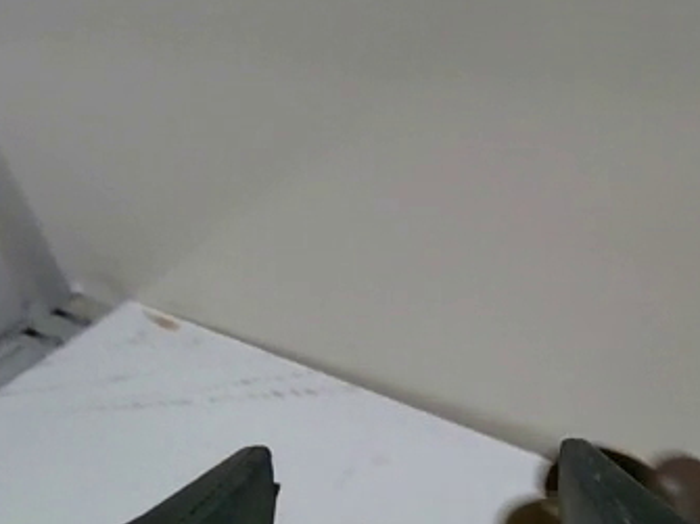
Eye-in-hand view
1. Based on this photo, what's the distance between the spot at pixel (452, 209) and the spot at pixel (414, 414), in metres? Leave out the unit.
0.154
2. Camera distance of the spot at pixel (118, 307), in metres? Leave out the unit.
0.693
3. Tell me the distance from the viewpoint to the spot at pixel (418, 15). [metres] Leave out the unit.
0.362
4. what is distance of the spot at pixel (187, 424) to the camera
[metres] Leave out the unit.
0.549
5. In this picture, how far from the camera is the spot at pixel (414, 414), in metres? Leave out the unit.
0.506
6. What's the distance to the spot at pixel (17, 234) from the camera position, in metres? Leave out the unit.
0.756
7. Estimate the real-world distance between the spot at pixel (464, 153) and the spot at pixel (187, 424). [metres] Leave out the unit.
0.277
